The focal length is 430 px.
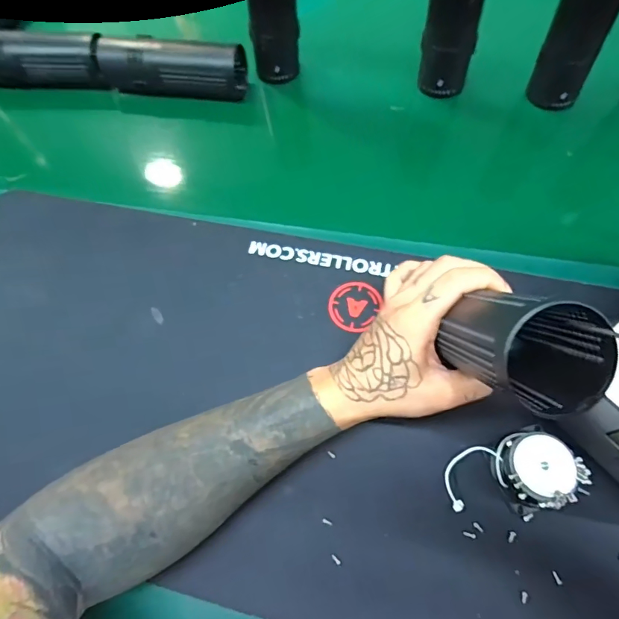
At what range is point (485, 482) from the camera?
31.1cm

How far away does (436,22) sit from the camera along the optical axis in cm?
44.6

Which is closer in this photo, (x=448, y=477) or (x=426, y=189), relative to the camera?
(x=448, y=477)

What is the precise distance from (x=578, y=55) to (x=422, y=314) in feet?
1.22

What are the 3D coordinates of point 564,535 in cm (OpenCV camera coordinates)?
(17.6, 15.6, 29.5)

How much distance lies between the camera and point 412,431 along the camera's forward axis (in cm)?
32.4

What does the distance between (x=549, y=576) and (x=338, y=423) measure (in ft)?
0.57

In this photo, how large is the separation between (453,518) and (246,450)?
156 millimetres

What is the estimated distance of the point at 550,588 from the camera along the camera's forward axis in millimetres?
283

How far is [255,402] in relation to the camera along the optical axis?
11.71 inches

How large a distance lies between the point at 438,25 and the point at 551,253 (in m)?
0.30

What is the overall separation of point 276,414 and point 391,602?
14.8 centimetres

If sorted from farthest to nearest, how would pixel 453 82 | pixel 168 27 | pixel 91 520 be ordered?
1. pixel 168 27
2. pixel 453 82
3. pixel 91 520

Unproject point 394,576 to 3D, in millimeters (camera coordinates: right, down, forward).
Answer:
(58, 183, 292)

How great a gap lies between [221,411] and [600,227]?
0.50m

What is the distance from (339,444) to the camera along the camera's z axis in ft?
1.08

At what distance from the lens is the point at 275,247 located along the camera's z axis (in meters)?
0.41

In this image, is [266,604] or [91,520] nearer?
[91,520]

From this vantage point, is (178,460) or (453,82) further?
(453,82)

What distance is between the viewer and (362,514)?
0.31 meters

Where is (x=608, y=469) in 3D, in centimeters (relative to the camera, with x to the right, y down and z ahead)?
(21.4, 11.4, 30.4)

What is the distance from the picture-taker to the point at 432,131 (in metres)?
0.54

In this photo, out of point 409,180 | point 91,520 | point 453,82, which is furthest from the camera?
point 409,180
